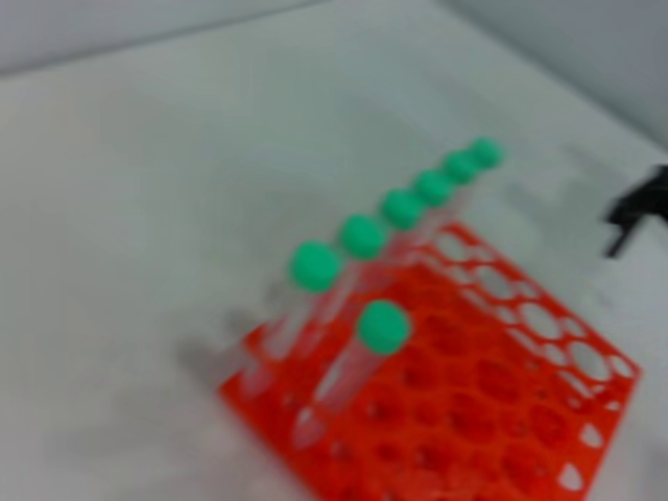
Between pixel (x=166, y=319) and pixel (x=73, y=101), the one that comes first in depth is pixel (x=166, y=319).
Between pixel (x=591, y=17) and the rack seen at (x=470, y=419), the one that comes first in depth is the rack seen at (x=470, y=419).
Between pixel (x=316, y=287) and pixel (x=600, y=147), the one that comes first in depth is pixel (x=316, y=287).
